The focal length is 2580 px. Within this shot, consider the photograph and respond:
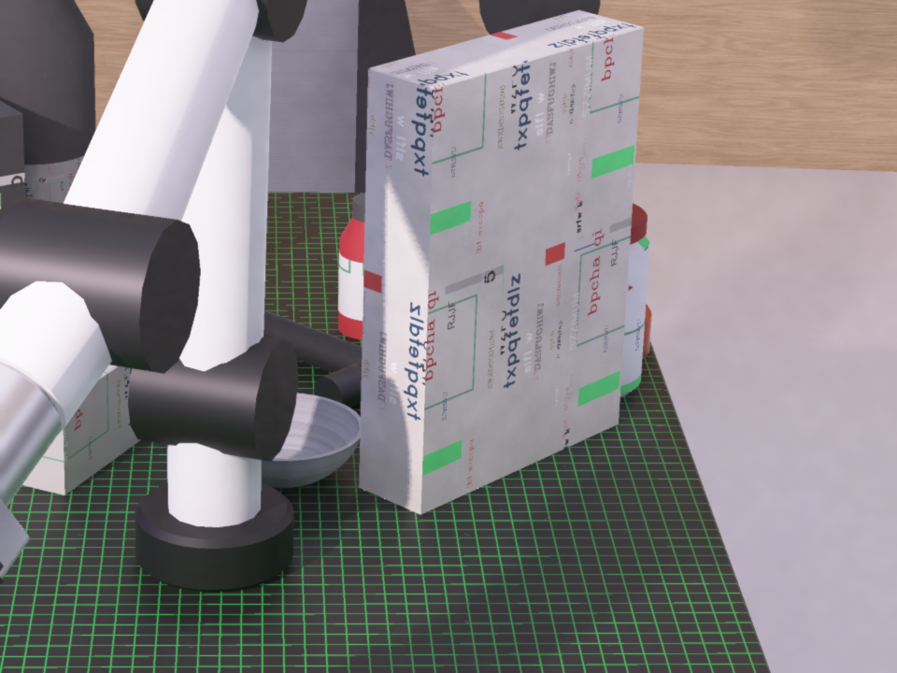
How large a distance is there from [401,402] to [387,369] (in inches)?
0.87

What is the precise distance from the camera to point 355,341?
1877mm

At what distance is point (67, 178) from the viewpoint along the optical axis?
1756 millimetres

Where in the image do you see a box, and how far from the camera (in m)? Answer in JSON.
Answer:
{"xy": [495, 253], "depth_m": 1.601}

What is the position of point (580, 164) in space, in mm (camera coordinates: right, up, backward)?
(84, 110, -1640)

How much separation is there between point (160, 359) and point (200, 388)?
11.32 inches

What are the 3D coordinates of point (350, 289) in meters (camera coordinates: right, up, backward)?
(-0.071, 0.034, -1.870)

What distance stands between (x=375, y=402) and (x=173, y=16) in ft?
1.186

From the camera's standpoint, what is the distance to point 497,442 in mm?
1658

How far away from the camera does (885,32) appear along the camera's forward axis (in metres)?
4.307

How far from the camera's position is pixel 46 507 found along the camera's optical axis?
1.613m

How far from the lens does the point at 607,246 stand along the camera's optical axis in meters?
1.688

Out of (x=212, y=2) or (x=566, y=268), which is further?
(x=566, y=268)

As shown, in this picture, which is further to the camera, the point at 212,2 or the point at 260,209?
the point at 260,209

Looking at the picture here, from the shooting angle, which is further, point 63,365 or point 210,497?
point 210,497

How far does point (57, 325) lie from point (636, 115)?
60.9cm

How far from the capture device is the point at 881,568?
9.979 feet

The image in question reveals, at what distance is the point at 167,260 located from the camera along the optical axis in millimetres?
1183
